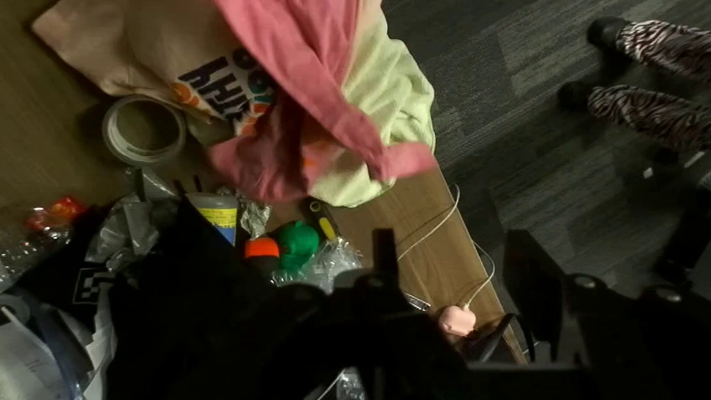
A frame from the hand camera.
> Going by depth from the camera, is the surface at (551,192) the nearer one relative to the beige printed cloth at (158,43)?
no
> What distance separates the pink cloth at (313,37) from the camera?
about 52.9 cm
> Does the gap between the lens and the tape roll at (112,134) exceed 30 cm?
yes
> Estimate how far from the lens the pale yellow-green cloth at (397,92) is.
about 65.6 cm
